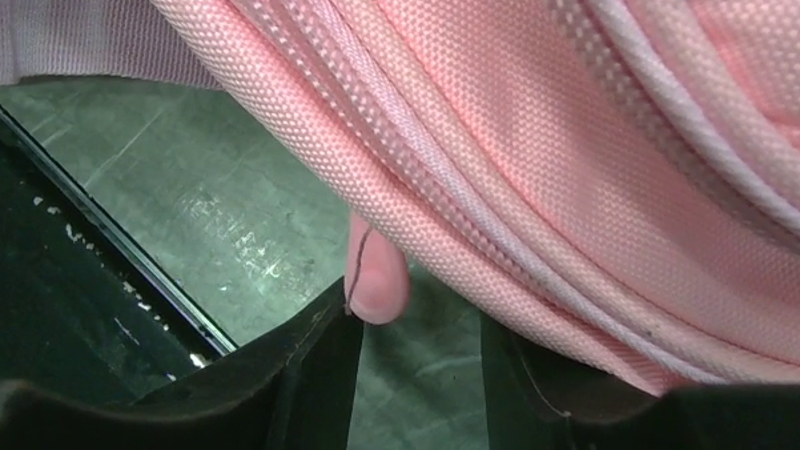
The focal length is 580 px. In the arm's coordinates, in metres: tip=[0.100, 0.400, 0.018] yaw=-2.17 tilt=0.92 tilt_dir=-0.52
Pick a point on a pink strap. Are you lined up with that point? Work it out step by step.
Pink strap: pixel (52, 29)
Going straight down, the gripper lands at: (419, 289)
Offset right in the picture: about -0.101 m
Offset up in the picture: about 0.072 m
Picture right, in the arm's axes = (cos(yaw), sin(yaw)) = (cos(-2.17), sin(-2.17)) = (-0.564, -0.826)
Picture up, in the arm's axes = (-sin(yaw), cos(yaw)) = (0.826, -0.564)
Move = offset right * picture right + offset up * picture up = -0.101 * (-0.564, -0.826) + 0.072 * (0.826, -0.564) = (0.116, 0.043) m
New position = tip + move = (0.100, 0.400) + (0.116, 0.043) = (0.216, 0.443) m
Length of the move = sqrt(0.116^2 + 0.043^2) = 0.124 m
Lined up (within 0.02 m)? 0.124 >= 0.02, so no
